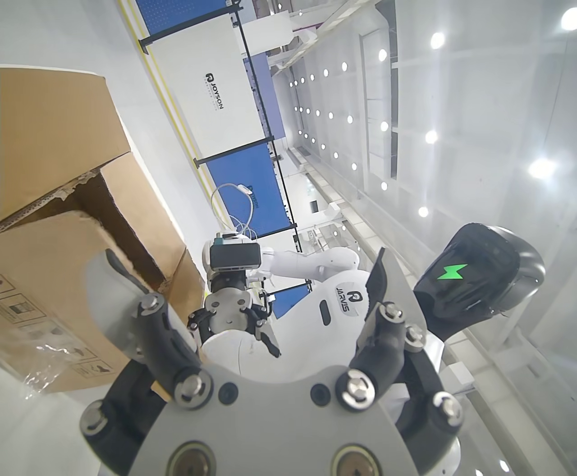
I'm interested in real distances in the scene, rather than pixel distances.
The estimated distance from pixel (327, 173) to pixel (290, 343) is 751 cm.
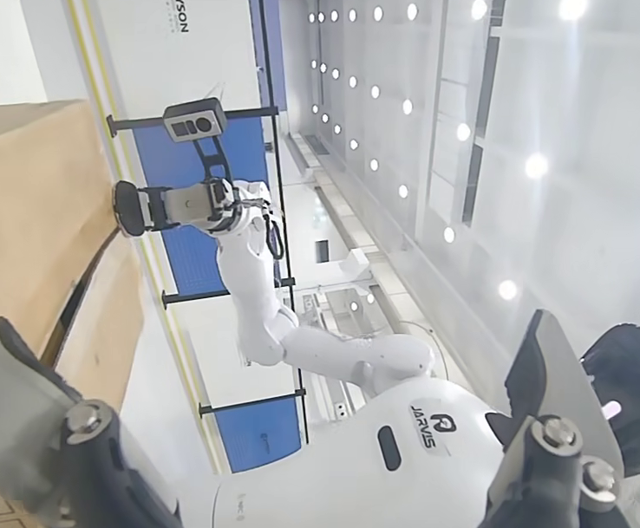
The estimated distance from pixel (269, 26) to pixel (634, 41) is 324 cm.
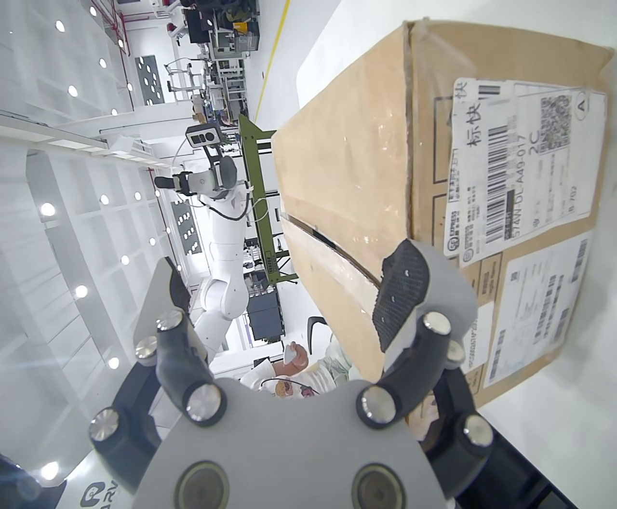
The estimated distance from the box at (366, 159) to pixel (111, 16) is 844 cm.
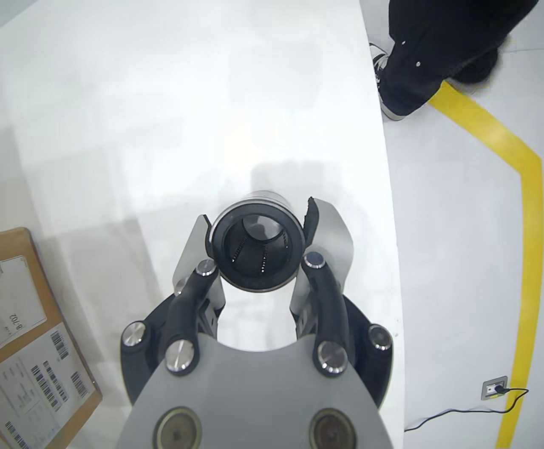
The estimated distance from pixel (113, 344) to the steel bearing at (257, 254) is 22 cm.
